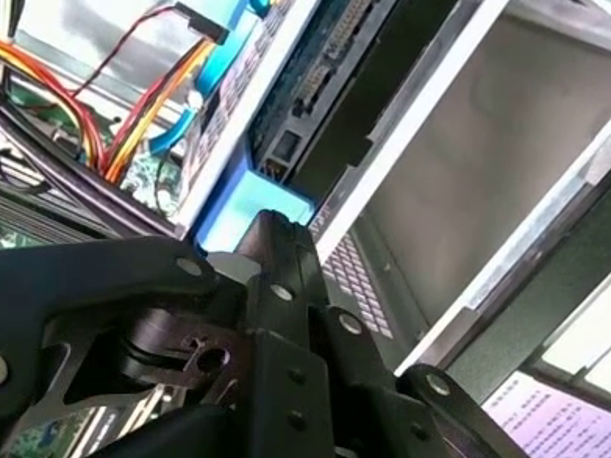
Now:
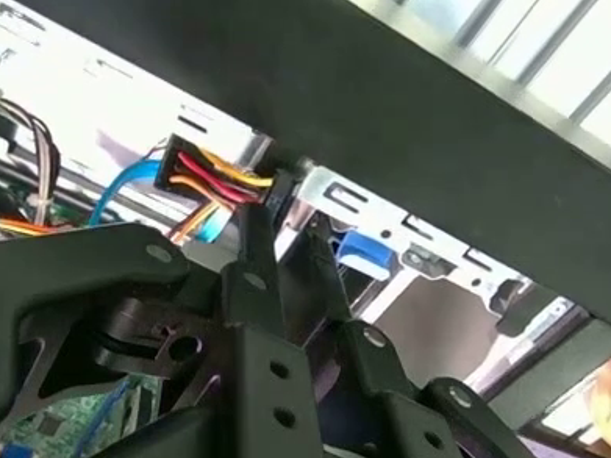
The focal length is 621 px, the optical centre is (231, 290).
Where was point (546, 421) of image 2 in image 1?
[589, 377]
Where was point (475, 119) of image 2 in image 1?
out of view
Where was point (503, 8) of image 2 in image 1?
out of view
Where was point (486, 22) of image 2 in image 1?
out of view
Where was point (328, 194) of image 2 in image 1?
out of view
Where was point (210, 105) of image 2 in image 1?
out of view
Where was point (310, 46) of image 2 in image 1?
out of view
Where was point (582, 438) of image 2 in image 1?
out of view
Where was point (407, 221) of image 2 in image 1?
out of view
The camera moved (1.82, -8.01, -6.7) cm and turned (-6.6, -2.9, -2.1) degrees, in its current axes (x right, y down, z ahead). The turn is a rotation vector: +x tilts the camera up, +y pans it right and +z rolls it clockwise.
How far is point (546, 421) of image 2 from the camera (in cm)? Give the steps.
Same point in image 1: (589, 377)
Lens distortion: small
Corrected for the turn = (589, 377) rotated by (6.6, 2.9, 2.1) degrees = (626, 320)
Shift in y = 320 - 421 = -101 px
Pixels from centre = 320 - 290 = 30 px
Depth = (focal length * move down - pixels from centre * move ahead) / shift = (621 * (-8.01) - 30 * (-6.7)) / (-101) = (-4974.21 - (-201)) / (-101) = -4773.21 / (-101) = 47.3 cm
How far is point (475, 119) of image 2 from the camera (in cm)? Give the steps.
Same point in image 1: out of view, so can't triangulate
Estimated depth: about 14.8 cm
